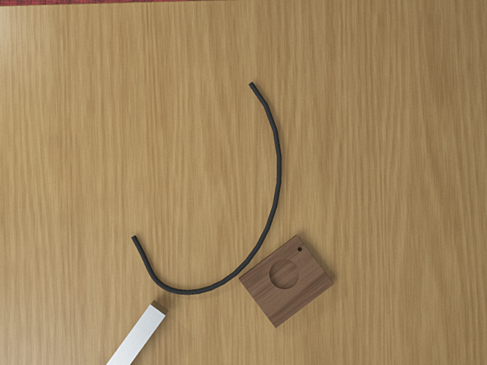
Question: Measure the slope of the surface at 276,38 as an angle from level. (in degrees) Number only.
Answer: 0

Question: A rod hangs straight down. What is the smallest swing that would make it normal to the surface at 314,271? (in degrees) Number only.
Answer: 0

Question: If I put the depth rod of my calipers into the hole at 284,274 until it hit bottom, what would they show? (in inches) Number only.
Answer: 0.2

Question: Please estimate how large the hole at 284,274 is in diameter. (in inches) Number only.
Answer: 1.5

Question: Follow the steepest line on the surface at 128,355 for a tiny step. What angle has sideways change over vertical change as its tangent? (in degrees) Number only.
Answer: 90

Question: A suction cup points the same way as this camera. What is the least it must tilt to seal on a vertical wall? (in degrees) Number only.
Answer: 89

